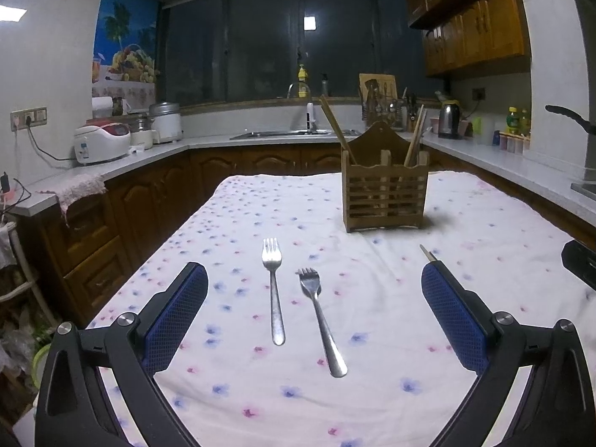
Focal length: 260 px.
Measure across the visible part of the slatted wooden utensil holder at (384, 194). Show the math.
Real size ~ 18.9 cm
Opposite edges: (383, 123), (387, 226)
Size in the image = sqrt((387 - 383)**2 + (226 - 123)**2) = 103 px
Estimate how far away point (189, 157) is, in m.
1.480
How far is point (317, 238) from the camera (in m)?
0.422
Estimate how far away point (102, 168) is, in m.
0.867
